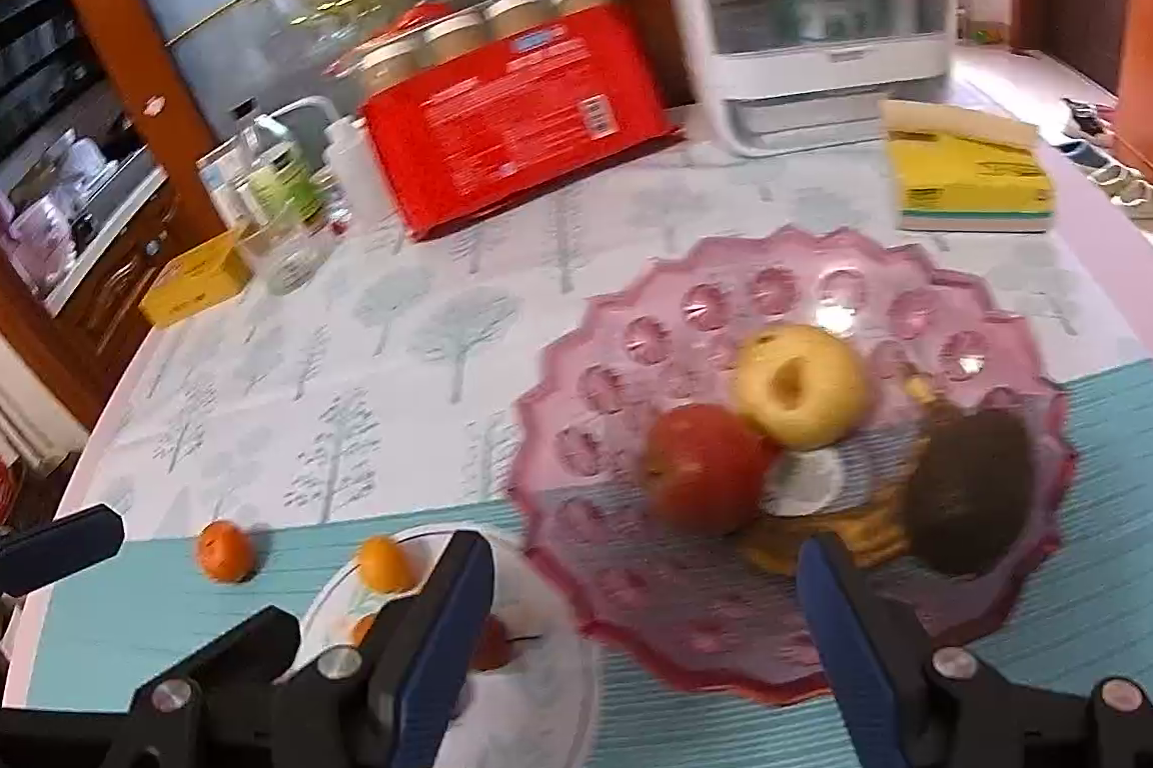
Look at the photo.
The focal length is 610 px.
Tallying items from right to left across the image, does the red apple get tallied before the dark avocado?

no

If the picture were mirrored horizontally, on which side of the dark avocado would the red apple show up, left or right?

right

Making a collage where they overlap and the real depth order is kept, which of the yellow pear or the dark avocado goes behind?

the yellow pear

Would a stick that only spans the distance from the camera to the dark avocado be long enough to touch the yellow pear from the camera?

no

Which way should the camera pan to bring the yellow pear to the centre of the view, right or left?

right

